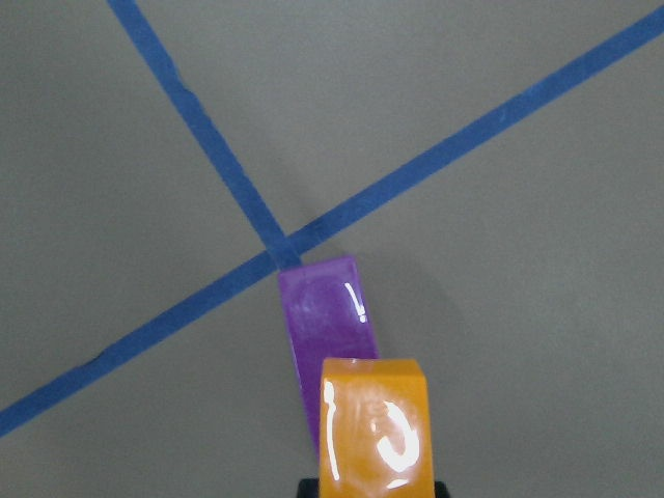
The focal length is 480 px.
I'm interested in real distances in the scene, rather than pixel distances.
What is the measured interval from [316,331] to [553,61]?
0.15 metres

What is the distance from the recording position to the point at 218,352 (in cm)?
20.8

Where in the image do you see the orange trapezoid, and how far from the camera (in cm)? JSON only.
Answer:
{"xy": [375, 431], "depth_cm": 13.3}

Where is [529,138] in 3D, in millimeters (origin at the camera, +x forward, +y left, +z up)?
(202, -83, 46)

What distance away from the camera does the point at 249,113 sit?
20.3 centimetres

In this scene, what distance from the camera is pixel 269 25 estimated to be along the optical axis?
0.660 feet

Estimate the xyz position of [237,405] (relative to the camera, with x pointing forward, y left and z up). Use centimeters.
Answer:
(20.9, 4.2, -6.9)

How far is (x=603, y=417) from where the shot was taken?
0.21m

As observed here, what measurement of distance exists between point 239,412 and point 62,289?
93mm

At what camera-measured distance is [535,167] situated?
20.2cm

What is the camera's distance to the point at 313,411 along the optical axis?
7.07 inches

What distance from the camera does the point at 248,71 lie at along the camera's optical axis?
202 mm

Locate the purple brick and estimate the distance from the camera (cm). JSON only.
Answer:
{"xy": [324, 317], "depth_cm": 17.7}

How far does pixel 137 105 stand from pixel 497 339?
0.601 feet

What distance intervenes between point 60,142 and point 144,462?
14.4cm

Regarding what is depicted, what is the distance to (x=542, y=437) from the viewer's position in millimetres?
208
